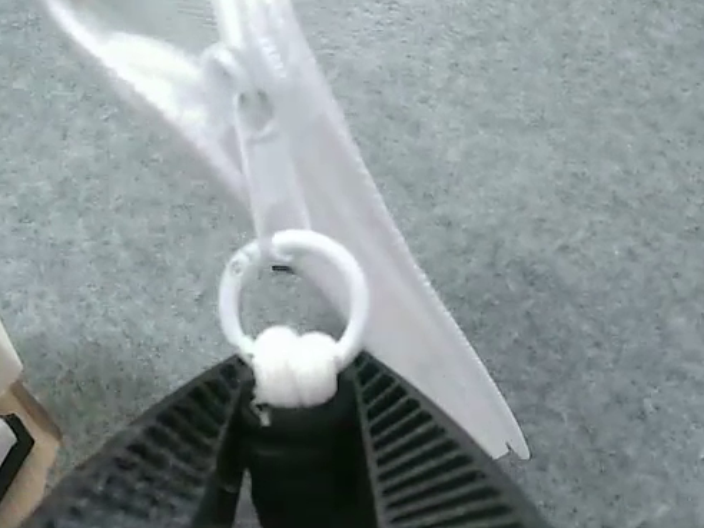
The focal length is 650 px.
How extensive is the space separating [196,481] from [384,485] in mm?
27

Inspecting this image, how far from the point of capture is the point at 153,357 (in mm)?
289

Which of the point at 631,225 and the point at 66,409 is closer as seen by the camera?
the point at 66,409

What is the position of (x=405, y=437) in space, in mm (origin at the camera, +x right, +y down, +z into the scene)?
(9, 28, 106)

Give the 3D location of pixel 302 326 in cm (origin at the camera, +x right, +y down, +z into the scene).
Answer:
(-2.3, 2.9, 30.0)

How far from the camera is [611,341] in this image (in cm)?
30.8

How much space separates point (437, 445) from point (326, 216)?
6.2cm

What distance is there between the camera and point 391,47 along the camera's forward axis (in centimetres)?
40.8

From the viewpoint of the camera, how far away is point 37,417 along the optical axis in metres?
0.272

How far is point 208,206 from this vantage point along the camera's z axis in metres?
0.335

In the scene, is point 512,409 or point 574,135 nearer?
point 512,409

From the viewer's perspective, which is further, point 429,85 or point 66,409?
point 429,85

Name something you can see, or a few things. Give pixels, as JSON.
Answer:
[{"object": "zipper ring", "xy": [295, 296]}]

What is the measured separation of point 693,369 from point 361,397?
24.0cm

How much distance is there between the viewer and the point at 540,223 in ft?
1.118

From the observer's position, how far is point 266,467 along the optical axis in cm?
11.3

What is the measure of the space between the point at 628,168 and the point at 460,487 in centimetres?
31.5

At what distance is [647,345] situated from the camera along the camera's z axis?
307 mm
